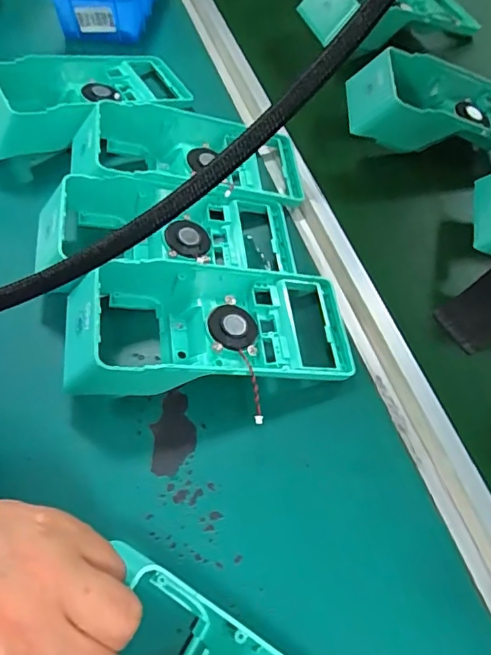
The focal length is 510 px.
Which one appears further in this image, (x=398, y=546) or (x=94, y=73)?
(x=94, y=73)

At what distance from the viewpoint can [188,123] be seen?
0.429 metres

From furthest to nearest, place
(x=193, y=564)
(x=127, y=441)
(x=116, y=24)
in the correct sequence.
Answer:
(x=116, y=24) > (x=127, y=441) > (x=193, y=564)

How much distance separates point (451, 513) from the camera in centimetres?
31.7

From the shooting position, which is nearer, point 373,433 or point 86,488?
point 86,488

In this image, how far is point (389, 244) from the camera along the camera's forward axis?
0.437m

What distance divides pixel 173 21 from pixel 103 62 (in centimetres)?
13.9

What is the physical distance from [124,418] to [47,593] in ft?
0.481

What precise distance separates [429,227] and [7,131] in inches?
14.54

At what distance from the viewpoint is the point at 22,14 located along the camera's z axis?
23.67 inches

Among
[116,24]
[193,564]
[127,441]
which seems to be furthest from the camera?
[116,24]

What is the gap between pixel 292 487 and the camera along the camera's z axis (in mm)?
315

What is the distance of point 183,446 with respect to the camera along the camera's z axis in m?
0.322

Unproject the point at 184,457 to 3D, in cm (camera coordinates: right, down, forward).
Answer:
(-3.9, 8.2, 31.9)

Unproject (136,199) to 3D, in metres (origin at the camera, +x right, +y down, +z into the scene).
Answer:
(-0.085, -0.099, 0.389)

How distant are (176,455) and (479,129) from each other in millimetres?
370

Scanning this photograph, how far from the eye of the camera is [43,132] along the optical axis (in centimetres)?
41.7

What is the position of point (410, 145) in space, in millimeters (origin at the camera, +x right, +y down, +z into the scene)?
(143, -160, 462)

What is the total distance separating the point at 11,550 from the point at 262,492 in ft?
0.508

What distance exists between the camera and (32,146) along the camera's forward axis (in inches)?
16.75

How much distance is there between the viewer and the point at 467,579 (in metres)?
0.302

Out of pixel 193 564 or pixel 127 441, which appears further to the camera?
pixel 127 441

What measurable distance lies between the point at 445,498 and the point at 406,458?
31mm
